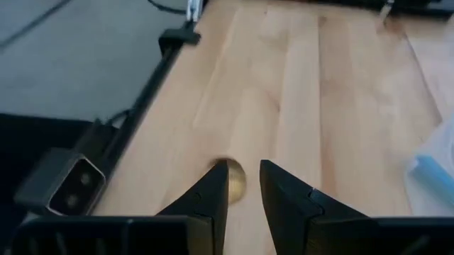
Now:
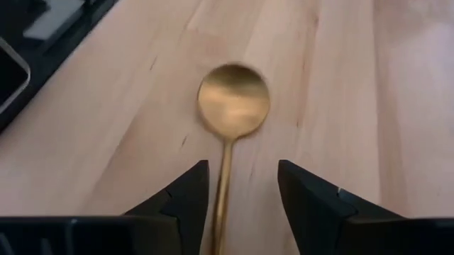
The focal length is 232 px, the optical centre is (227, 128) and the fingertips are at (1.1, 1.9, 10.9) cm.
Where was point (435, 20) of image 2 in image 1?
[357, 87]
